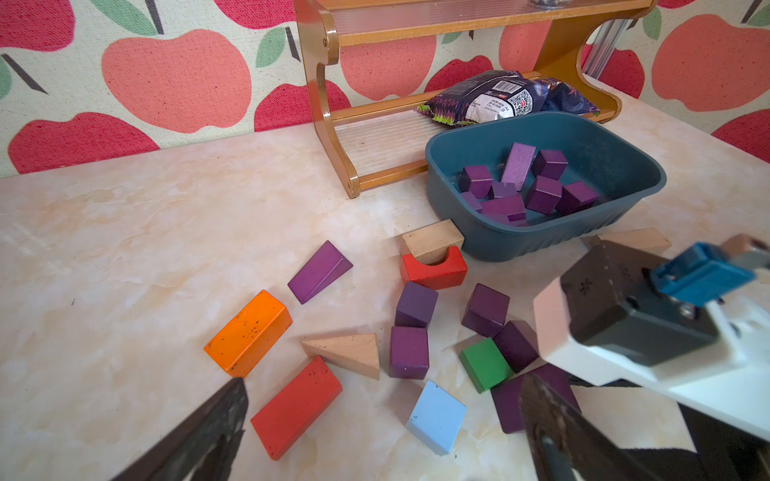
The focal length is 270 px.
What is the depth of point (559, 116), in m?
0.366
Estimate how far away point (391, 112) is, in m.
0.487
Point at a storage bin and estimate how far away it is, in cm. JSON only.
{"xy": [650, 167], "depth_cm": 29.8}
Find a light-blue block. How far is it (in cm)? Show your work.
Location: (436, 417)
Edge pixels: (414, 408), (459, 429)
Apparent size = √((459 − 414)² + (429 − 408)²) = 50 px
Actual size ≈ 3.1 cm
Distance = focal length × actual size ÷ apparent size = 270 × 3.1 ÷ 50 = 16.7 cm
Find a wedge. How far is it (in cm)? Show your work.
Location: (318, 271)
Edge pixels: (296, 297), (340, 252)
Apparent size = √((340 − 296)² + (297 − 252)²) = 63 px
Actual size ≈ 5.9 cm
Distance = focal length × actual size ÷ apparent size = 270 × 5.9 ÷ 63 = 25.3 cm
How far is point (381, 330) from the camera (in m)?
0.247
